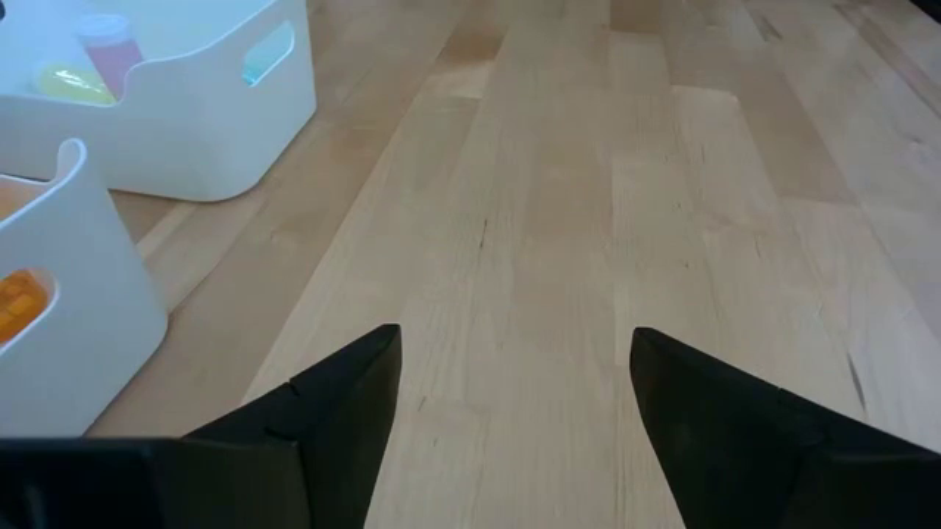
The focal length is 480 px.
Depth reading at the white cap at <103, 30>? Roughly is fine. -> 0.25 m
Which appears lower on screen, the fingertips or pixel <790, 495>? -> pixel <790, 495>
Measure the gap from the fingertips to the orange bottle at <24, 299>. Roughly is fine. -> 0.18 m
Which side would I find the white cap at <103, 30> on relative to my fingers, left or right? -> left
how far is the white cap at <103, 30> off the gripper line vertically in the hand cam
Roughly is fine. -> up 0.09 m
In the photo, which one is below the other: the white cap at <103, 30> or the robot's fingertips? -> the robot's fingertips
